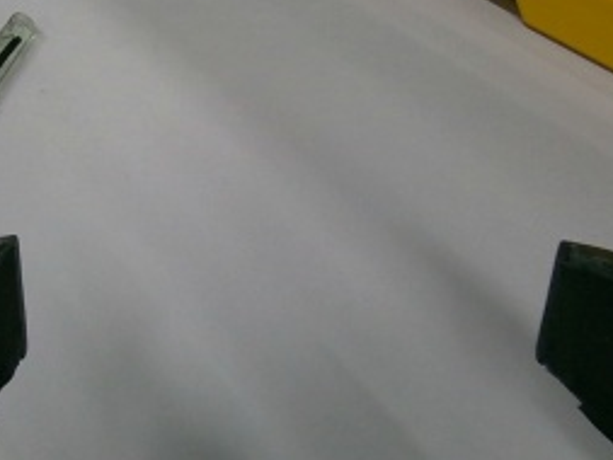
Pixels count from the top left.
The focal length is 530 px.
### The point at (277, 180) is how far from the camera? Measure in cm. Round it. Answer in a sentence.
The depth of the point at (277, 180) is 17 cm.

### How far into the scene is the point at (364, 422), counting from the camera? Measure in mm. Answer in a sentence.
The point at (364, 422) appears at a camera distance of 133 mm.

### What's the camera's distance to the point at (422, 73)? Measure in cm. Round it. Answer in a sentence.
Seen from the camera, the point at (422, 73) lies at a depth of 20 cm.

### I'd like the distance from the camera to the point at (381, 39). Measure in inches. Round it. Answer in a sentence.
In camera coordinates, the point at (381, 39) has a depth of 8 in.

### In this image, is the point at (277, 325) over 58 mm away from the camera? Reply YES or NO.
YES

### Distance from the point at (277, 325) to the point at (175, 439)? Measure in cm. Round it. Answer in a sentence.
The distance separating the point at (175, 439) and the point at (277, 325) is roughly 4 cm.

